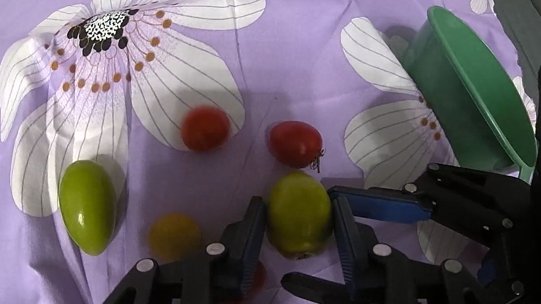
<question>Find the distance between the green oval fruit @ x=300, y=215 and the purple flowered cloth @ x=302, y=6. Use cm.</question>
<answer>16.1</answer>
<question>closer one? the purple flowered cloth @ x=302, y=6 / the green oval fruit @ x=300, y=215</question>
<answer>green oval fruit</answer>
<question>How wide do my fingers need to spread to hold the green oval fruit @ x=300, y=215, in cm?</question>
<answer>3.0</answer>
